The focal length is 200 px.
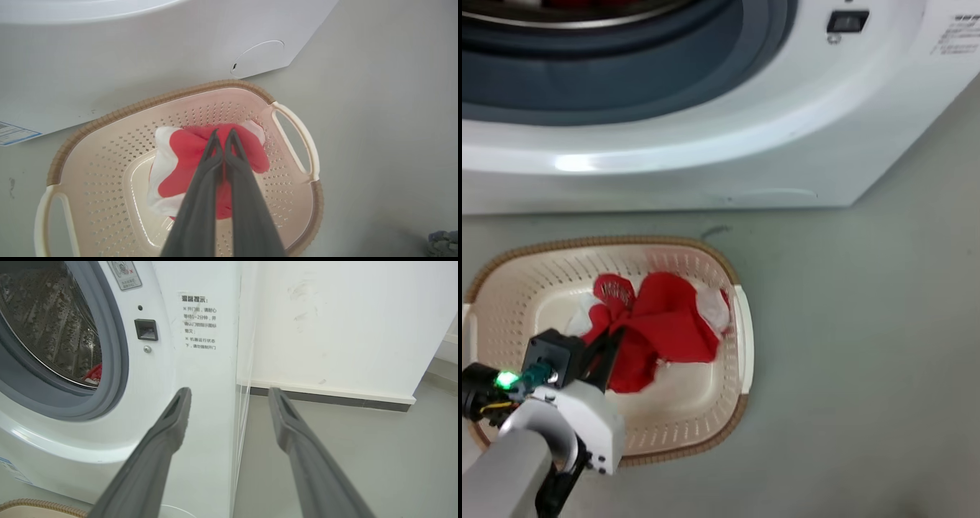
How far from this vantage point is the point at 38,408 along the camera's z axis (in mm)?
325

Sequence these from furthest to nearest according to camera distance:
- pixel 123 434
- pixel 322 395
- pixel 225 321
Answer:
pixel 322 395 → pixel 123 434 → pixel 225 321

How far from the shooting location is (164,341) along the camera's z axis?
0.206 m

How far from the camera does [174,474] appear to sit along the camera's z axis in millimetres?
316

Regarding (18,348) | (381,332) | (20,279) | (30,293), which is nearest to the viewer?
(18,348)

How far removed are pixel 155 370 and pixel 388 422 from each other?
3.031ft

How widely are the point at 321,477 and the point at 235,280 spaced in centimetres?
14.3

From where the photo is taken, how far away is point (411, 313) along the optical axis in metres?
0.636

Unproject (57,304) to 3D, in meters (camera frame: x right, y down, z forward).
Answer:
(-0.510, -0.251, 0.546)

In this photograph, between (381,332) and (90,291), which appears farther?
(381,332)

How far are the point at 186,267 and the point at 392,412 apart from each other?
1.021 m

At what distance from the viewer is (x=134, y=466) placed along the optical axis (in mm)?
65

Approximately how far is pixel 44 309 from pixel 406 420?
133.0cm

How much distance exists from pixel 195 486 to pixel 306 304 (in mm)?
682

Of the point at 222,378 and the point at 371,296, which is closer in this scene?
the point at 222,378

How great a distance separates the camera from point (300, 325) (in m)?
0.732

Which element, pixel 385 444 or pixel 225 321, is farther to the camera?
pixel 385 444

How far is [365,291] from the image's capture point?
2.066 ft

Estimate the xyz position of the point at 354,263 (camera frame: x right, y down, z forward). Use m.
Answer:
(0.401, -0.403, 0.597)

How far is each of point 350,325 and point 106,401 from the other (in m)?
0.786

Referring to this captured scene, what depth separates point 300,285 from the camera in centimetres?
66.3

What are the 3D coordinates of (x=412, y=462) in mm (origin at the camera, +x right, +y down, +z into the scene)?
(599, 240, 625)

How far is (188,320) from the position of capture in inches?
6.65
